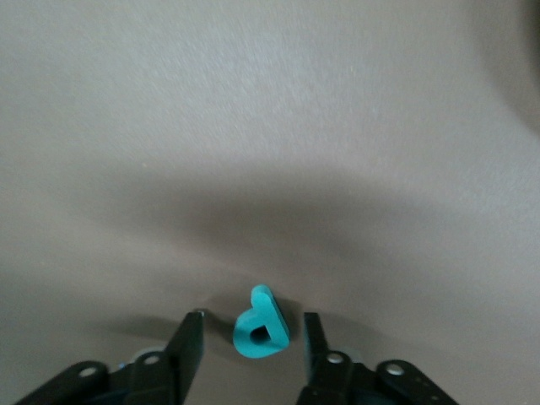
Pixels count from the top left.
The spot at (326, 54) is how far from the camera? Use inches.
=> 5.4 inches
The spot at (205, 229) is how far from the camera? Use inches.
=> 5.9 inches
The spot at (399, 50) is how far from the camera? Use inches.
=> 5.5 inches
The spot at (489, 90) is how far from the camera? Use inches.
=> 5.6 inches
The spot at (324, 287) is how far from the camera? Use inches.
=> 6.2 inches
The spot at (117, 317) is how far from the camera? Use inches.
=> 6.2 inches
